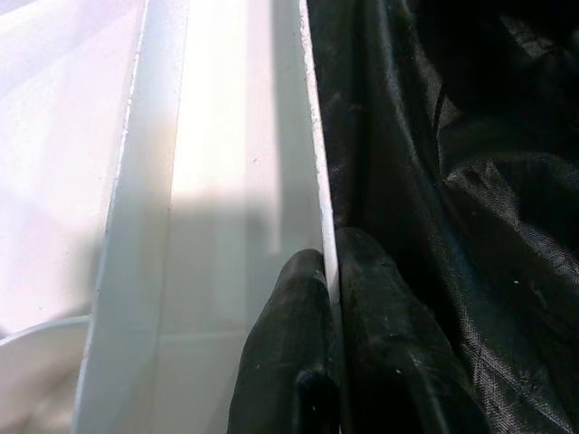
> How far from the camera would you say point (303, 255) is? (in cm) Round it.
The camera is 8 cm from point (303, 255).
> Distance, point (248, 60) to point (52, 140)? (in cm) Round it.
Best guess: 11 cm.
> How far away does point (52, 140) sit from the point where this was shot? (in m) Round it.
0.18 m from the camera.
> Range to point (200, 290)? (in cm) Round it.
Close to 13 cm.
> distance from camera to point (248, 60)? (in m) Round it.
Its depth is about 0.18 m.
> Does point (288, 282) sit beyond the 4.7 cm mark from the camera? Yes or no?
Yes.
